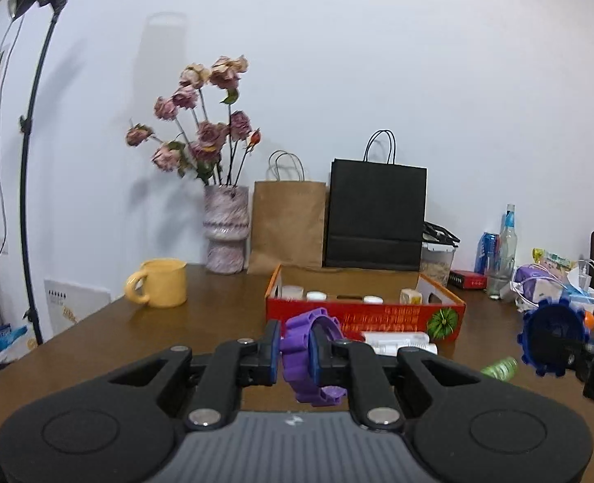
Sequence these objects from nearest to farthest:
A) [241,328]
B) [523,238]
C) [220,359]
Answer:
[220,359] < [241,328] < [523,238]

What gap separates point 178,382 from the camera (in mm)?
77

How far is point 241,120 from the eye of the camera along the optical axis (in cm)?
68.2

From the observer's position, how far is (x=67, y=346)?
34.3 cm

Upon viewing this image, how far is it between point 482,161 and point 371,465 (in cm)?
101.4

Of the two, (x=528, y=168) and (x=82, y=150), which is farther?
(x=82, y=150)

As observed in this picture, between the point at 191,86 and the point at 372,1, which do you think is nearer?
the point at 191,86

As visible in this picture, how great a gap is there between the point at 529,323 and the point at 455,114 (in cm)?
86.7

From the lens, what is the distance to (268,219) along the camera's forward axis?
2.784 ft

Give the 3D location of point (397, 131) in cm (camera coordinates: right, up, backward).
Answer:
(29.8, 32.9, -83.5)

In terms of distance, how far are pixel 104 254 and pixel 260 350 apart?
1.114 m

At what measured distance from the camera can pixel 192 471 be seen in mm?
40

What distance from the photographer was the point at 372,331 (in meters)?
0.451

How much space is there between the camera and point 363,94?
2.713ft

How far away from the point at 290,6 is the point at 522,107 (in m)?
0.864

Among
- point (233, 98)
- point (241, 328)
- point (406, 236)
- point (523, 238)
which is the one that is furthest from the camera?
point (523, 238)

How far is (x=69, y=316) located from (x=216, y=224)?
87.8 centimetres

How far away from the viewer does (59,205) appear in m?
0.958

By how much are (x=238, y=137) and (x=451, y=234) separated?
64.2cm

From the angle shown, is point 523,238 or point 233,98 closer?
point 233,98

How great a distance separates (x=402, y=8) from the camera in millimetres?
766

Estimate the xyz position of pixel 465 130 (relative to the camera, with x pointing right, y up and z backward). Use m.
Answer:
(0.529, 0.354, -0.813)

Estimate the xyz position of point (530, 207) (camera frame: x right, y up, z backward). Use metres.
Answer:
(0.803, 0.124, -0.821)
